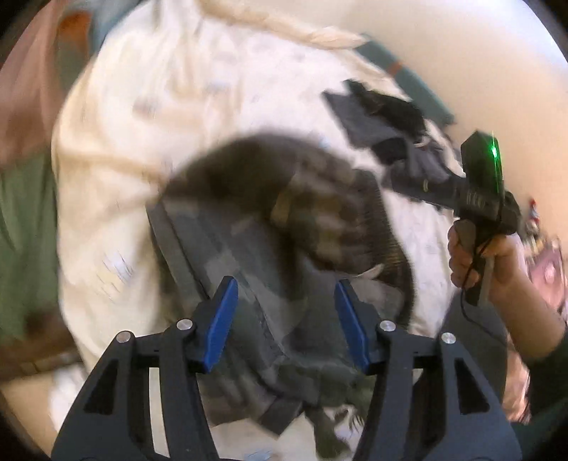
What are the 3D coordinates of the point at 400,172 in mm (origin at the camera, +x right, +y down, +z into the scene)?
(271, -131, 454)

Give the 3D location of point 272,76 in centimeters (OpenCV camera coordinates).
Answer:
(-3.3, -39.5, 46.8)

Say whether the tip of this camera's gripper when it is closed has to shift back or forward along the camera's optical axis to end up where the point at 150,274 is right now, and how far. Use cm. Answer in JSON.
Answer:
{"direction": "forward", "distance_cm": 5.4}

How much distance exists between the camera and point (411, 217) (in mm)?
443

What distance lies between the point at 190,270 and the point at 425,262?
0.438 metres

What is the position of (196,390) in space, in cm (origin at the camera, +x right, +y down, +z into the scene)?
(-2.7, 4.9, 4.8)

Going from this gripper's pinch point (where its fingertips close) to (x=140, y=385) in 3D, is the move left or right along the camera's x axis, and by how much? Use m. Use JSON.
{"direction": "left", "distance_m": 0.050}

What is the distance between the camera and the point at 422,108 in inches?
36.35

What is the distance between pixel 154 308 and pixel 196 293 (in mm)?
53

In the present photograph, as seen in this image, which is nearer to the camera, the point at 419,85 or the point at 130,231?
the point at 130,231

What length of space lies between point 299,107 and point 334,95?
167mm

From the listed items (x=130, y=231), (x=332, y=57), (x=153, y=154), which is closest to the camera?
(x=130, y=231)

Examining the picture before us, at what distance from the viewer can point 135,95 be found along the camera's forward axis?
241 millimetres

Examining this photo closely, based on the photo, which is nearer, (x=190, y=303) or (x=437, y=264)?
(x=190, y=303)

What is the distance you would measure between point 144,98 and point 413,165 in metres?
0.583

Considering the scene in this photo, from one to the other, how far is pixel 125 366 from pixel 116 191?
0.722 feet

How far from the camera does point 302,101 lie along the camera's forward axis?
1.527 feet

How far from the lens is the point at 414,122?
1.684ft

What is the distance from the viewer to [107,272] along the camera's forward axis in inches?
6.26

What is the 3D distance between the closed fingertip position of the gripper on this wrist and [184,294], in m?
0.102

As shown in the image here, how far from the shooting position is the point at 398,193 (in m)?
0.457

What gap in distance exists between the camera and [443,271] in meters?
0.397

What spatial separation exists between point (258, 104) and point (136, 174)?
0.284 meters

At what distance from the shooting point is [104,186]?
0.186 m

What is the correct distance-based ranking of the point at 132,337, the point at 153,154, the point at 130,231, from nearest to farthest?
the point at 132,337 < the point at 130,231 < the point at 153,154

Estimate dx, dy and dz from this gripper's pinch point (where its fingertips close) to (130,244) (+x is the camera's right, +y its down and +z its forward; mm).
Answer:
(-159, -18, 53)
